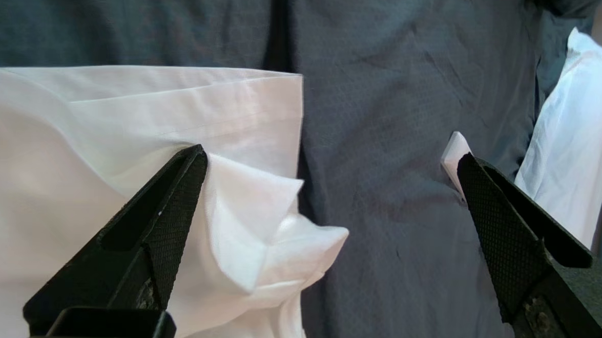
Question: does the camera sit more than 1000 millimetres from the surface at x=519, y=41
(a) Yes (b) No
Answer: b

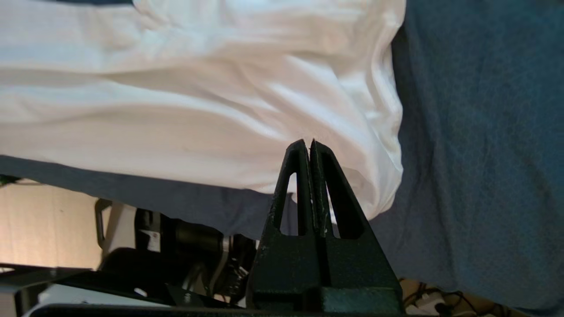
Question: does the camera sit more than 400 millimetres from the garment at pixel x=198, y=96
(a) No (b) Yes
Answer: a

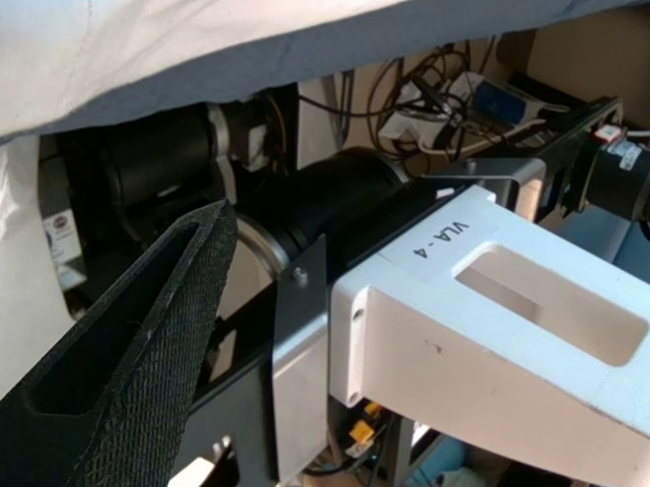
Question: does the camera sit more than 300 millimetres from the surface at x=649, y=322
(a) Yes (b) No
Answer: a

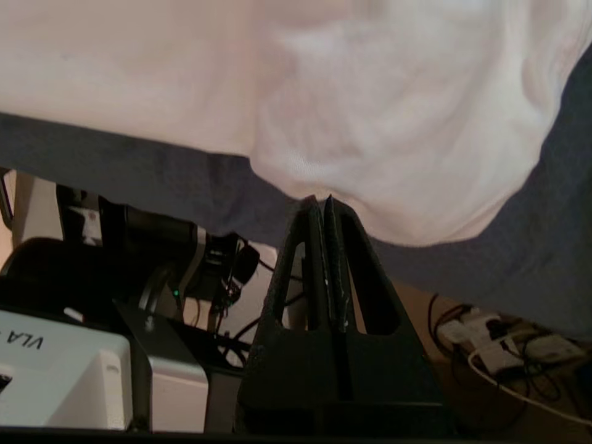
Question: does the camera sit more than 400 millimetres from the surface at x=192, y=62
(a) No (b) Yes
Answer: a

